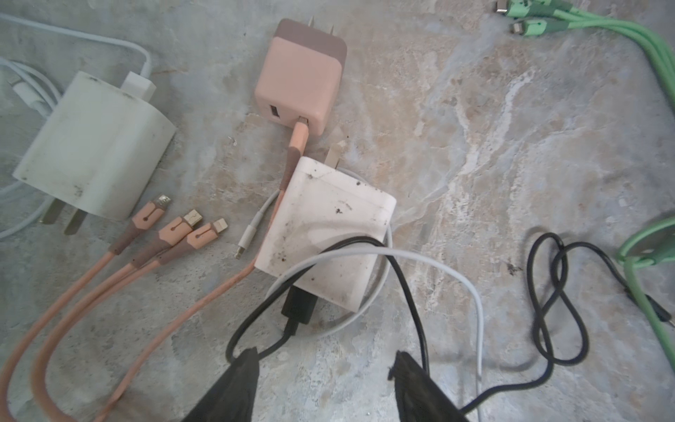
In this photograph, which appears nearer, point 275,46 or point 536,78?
point 275,46

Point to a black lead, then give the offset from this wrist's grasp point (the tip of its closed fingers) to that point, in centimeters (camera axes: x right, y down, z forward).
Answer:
(297, 306), offset (-1.4, -1.2, 2.5)

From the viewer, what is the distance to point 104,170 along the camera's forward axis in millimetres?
116

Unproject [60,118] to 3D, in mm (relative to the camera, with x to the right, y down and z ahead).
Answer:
(-132, -50, 117)

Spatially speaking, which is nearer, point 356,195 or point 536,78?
point 356,195

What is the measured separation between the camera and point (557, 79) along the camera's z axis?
16.9cm

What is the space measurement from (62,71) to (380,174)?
208mm

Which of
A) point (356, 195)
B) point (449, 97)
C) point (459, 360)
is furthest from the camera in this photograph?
point (449, 97)

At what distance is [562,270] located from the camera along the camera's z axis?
0.148 metres

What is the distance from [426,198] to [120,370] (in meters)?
0.198

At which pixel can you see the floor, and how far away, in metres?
(474, 145), 0.158 metres

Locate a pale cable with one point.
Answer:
[365, 250]

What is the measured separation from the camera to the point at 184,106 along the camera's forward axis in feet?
0.489

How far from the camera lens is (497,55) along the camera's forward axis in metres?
0.168

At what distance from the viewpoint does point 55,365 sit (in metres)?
0.125

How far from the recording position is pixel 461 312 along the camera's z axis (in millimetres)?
143

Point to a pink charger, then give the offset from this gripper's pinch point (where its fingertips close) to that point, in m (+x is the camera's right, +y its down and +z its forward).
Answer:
[301,73], offset (-0.013, -0.127, 0.034)

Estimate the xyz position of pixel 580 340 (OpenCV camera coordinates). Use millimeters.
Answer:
(157, 67, 145)

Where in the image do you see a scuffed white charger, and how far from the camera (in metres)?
(325, 219), 0.112 metres

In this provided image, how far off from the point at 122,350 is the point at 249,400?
9.9 centimetres

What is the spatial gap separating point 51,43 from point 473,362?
0.320 meters

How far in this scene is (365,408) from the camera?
133 millimetres
